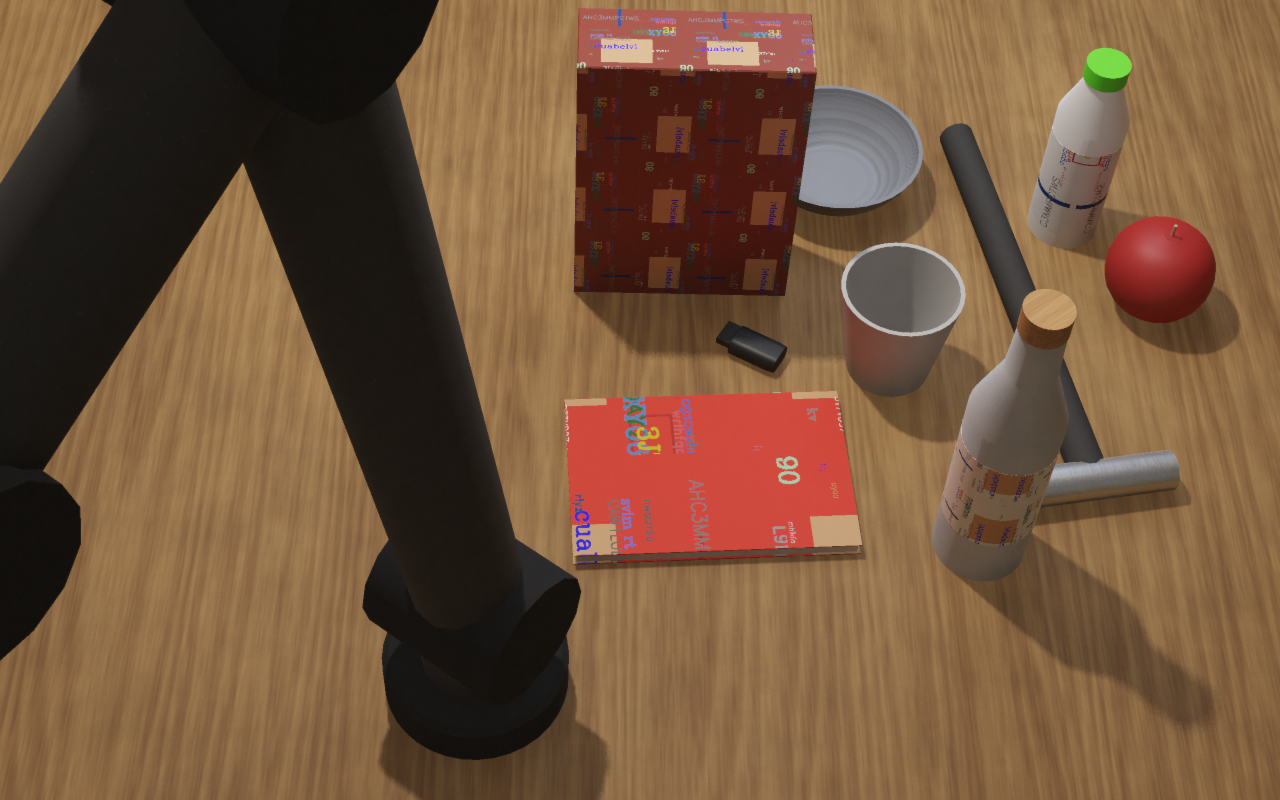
<question>The bottle located at (1082,153) is how far from the camera? (Unit: m) Number only.</question>
<answer>1.36</answer>
<question>Length of the straight line joining the bowl located at (856,153) and point (1267,106)? (Unit: m) Number only.</question>
<answer>0.33</answer>
<question>How far away does the bowl located at (856,153) sit from the point where this was shot? (Unit: m) Number only.</question>
<answer>1.48</answer>
<question>Tell me the distance between the bottle located at (1082,153) and the box located at (689,149). (Unit: m) Number only.</question>
<answer>0.29</answer>
<question>Is the plug located at (752,346) out past 0.59 metres from the camera? (yes/no)</question>
<answer>Yes.</answer>
